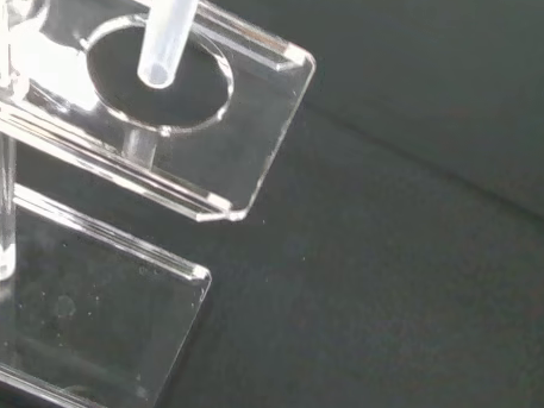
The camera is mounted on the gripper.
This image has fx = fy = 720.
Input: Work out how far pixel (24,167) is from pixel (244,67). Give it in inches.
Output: 8.5 inches
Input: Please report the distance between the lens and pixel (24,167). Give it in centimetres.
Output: 41.3 centimetres
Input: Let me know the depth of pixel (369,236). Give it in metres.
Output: 0.457 metres
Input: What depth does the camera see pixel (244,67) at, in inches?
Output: 9.5 inches
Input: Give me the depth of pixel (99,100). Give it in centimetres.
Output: 22.1 centimetres
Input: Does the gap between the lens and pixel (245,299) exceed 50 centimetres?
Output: nope
